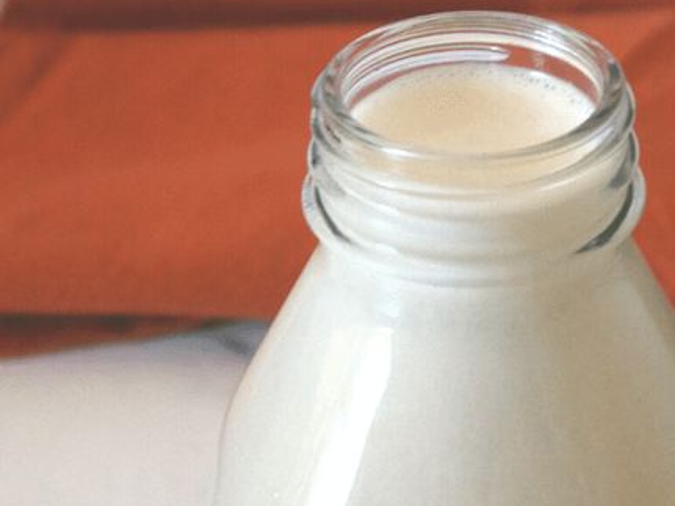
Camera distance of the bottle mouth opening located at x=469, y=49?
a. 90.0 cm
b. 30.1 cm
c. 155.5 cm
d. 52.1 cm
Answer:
d
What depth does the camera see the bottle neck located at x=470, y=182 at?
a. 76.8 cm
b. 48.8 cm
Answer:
b
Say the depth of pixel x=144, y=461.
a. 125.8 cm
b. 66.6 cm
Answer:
b
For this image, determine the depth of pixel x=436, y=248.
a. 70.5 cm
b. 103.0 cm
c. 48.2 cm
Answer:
c
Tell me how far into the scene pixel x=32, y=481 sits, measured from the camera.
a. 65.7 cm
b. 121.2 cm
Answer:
a
